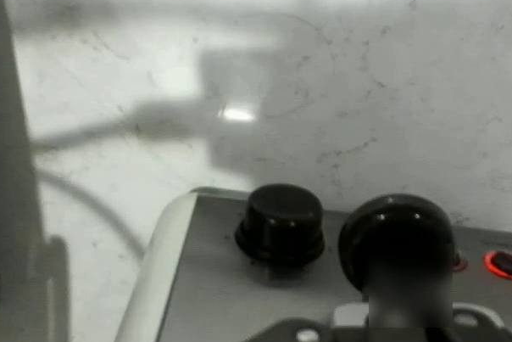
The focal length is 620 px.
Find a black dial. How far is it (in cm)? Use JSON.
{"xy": [282, 226], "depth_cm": 19.0}
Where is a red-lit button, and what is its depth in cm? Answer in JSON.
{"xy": [508, 265], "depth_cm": 21.0}
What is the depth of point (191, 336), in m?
0.168
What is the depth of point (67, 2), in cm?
21.0
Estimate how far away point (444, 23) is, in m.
0.213
